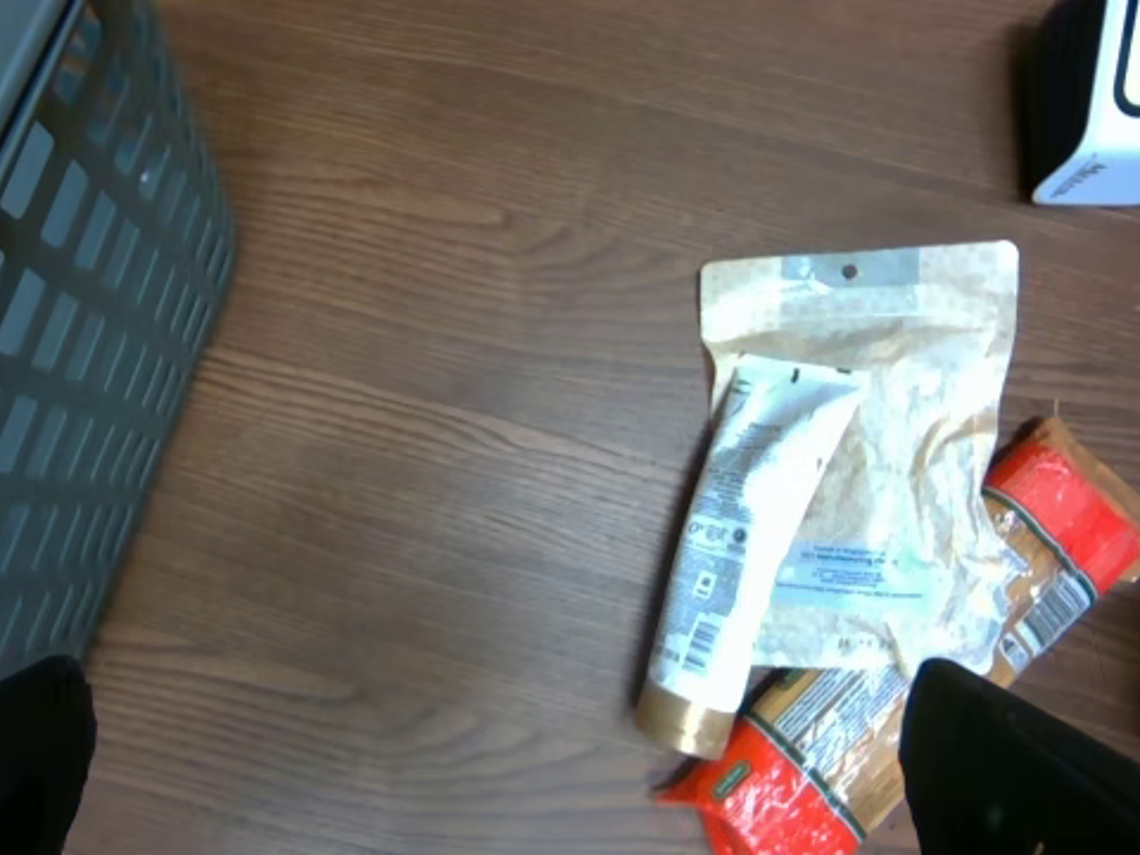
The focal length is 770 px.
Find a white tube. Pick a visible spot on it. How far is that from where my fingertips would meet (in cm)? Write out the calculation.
Where the fingertips would meet: at (481, 703), depth ≈ 9.5 cm
White tube: at (794, 400), depth ≈ 40.9 cm
Ahead = object depth - fingertip depth = 40.9 - 9.5 = 31.4 cm
Right of the fingertips ≈ 16.3 cm
Down from the fingertips ≈ -5.0 cm
Straight-line distance = sqrt(ahead^2 + right^2 + down^2) = sqrt(31.4^2 + 16.3^2 + (-5.0)^2) = 35.7 cm
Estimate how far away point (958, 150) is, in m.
0.477
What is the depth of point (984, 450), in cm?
38.9
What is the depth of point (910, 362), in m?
0.400
